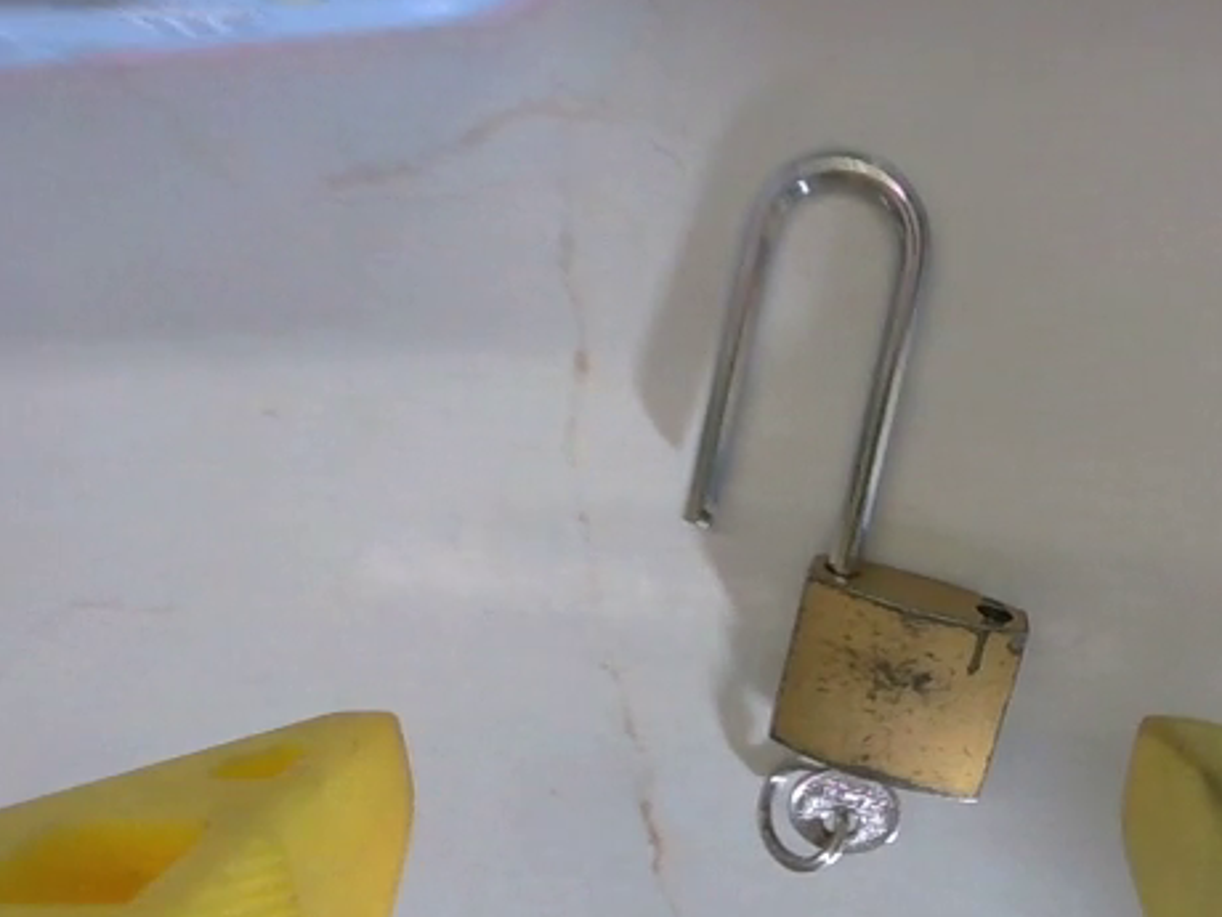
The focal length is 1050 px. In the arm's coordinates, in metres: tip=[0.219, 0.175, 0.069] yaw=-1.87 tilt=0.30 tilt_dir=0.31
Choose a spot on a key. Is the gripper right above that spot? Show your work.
Key: at (832, 812)
Where the gripper would land: (829, 572)
Gap right in the picture: about 0.001 m
Gap up in the picture: about -0.043 m
Picture right, in the arm's axes = (cos(yaw), sin(yaw)) = (cos(-1.87), sin(-1.87)) = (-0.295, -0.956)
Picture up, in the arm's axes = (-sin(yaw), cos(yaw)) = (0.956, -0.295)
Move = gap right * picture right + gap up * picture up = 0.001 * (-0.295, -0.956) + (-0.043) * (0.956, -0.295) = (-0.041, 0.012) m
Goal = tip + move = (0.219, 0.175) + (-0.041, 0.012) = (0.178, 0.187) m
Distance to move = sqrt((-0.041)^2 + 0.012^2) = 0.043 m
Lined up (within 0.02 m)? 0.043 >= 0.02, so no
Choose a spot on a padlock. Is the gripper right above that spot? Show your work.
Padlock: at (899, 681)
Where the gripper would land: (829, 572)
Gap right in the picture: about 0.010 m
Gap up in the picture: about -0.014 m
Picture right, in the arm's axes = (cos(yaw), sin(yaw)) = (cos(-1.87), sin(-1.87)) = (-0.295, -0.956)
Picture up, in the arm's axes = (-sin(yaw), cos(yaw)) = (0.956, -0.295)
Move = gap right * picture right + gap up * picture up = 0.010 * (-0.295, -0.956) + (-0.014) * (0.956, -0.295) = (-0.016, -0.005) m
Goal = tip + move = (0.219, 0.175) + (-0.016, -0.005) = (0.203, 0.170) m
Distance to move = sqrt((-0.016)^2 + (-0.005)^2) = 0.017 m
Lined up (within 0.02 m)? 0.017 < 0.02, so yes
